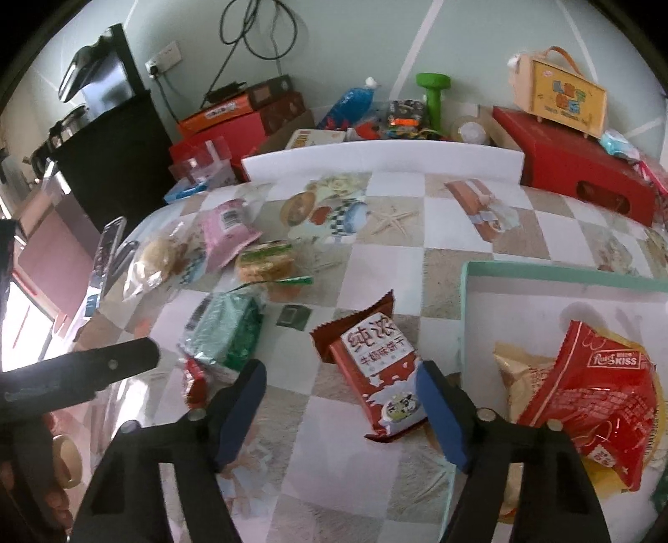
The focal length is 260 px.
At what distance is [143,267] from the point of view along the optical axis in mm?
221

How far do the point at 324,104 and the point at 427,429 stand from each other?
673mm

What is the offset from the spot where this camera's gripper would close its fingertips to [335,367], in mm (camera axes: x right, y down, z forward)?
(-3, 10, 32)

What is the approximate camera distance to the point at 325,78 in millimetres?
449

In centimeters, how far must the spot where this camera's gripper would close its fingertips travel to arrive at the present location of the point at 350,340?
1.9

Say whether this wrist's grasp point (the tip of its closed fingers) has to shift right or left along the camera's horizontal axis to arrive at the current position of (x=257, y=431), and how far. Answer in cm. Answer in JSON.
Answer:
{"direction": "left", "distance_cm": 5.3}

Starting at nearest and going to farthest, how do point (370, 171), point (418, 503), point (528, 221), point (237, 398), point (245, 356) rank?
point (237, 398)
point (418, 503)
point (245, 356)
point (528, 221)
point (370, 171)

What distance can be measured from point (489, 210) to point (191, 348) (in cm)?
28.4

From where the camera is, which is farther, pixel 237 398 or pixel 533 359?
pixel 533 359

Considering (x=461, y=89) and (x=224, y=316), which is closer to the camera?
(x=224, y=316)

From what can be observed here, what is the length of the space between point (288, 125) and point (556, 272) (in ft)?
1.763

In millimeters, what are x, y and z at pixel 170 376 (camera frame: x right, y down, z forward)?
(-141, 70, 176)

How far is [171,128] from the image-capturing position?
58.6 centimetres

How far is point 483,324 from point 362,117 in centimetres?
50.3

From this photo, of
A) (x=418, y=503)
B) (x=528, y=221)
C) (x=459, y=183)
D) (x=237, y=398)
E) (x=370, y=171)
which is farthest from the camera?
(x=370, y=171)

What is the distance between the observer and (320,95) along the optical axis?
49.0cm

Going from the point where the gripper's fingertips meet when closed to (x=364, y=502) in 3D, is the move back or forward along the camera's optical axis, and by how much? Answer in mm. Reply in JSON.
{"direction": "back", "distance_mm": 23}

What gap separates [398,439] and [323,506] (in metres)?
0.059

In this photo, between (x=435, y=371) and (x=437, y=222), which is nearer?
(x=435, y=371)

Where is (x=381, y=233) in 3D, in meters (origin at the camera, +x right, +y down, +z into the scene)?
(0.039, -0.054, 0.224)

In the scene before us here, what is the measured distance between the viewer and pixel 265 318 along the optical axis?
196 mm

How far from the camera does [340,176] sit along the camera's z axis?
0.287m

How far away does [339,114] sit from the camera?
0.452m

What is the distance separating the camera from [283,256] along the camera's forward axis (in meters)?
0.189

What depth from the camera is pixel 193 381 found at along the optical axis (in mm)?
146

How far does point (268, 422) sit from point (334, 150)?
1.039 feet

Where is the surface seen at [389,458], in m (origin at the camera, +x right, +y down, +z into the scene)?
(0.029, 0.091, 0.120)
